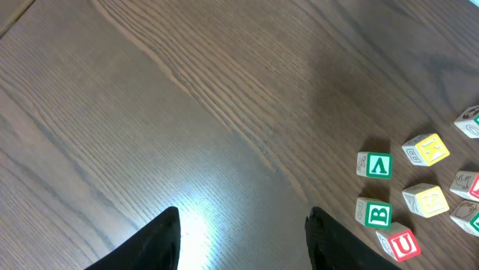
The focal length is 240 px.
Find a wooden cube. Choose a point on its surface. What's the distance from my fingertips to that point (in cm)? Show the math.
Where the fingertips would meet: at (238, 221), depth ~ 9.5 cm
Wooden cube: at (375, 162), depth ~ 29.4 cm
Ahead = object depth - fingertip depth = 29.4 - 9.5 = 19.9 cm
Right of the fingertips ~ 16.4 cm
Down from the fingertips ~ -0.1 cm
Total distance = sqrt(ahead**2 + right**2 + down**2) = sqrt(19.9**2 + 16.4**2 + (-0.1)**2) = 25.8 cm
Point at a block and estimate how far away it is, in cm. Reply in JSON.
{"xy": [426, 202], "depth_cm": 28.6}
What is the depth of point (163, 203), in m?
0.34
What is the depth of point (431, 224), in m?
0.31
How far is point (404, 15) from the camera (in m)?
0.33
